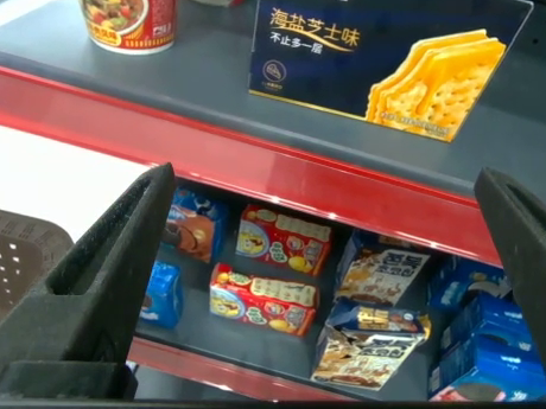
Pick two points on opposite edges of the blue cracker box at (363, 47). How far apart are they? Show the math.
True size ≈ 15.1 cm
Endpoints: (254, 34), (498, 65)
Size in the image = √((498 − 254)² + (65 − 34)²) = 246 px
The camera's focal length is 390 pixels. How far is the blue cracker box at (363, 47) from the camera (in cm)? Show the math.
Distance from the camera = focal length × true size ÷ size in the image = 390 × 15.1 ÷ 246 = 23.9 cm
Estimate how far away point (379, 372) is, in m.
0.492
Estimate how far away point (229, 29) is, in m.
0.338
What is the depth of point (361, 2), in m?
0.223
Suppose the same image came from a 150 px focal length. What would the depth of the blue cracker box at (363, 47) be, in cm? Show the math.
Distance from the camera = focal length × true size ÷ size in the image = 150 × 15.1 ÷ 246 = 9.2 cm
